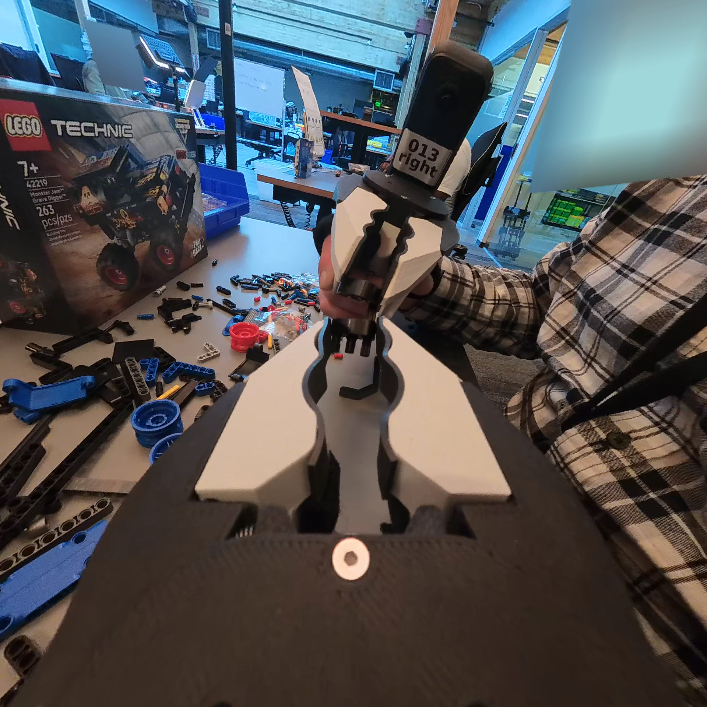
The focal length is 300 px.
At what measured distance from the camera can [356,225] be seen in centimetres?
16.1

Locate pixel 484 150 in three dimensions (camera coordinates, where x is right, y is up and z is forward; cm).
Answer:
(78.6, 121.6, 177.6)

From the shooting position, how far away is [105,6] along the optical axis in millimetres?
4585

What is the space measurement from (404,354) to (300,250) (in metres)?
0.56

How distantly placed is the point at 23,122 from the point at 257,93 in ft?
18.97

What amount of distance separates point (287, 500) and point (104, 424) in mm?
221

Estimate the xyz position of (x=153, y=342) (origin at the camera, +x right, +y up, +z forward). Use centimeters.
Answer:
(-20.3, 1.1, 30.2)

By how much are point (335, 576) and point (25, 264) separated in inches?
14.11

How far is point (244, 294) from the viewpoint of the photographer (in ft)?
1.39

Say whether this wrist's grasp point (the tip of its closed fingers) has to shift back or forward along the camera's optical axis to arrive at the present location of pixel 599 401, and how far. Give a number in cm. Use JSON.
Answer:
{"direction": "forward", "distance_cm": 6.3}

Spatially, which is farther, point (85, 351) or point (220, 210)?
point (220, 210)

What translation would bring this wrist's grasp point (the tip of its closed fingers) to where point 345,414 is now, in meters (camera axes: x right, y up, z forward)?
(-0.007, -0.073, 0.127)

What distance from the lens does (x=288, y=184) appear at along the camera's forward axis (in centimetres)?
159.9

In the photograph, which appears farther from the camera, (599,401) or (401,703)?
(599,401)

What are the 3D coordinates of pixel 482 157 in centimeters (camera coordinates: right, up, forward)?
(76.9, 116.7, 176.3)

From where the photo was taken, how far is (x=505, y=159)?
151.92 inches

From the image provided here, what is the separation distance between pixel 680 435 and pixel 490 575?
0.698 feet

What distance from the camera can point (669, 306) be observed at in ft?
0.65

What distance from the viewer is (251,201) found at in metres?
3.60

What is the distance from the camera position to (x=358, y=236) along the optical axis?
0.499 feet

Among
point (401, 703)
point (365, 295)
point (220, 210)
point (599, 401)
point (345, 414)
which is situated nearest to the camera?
point (401, 703)

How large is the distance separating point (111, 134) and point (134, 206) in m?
0.07

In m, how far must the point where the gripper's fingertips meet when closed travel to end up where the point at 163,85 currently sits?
3.47

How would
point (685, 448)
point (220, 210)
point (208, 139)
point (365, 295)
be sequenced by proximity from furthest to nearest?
point (208, 139) → point (220, 210) → point (685, 448) → point (365, 295)

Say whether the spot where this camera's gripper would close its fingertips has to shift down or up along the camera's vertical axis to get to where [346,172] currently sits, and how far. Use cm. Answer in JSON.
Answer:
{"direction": "up", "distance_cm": 146.2}

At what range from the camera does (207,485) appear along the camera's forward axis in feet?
0.21

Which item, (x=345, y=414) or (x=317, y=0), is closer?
(x=345, y=414)
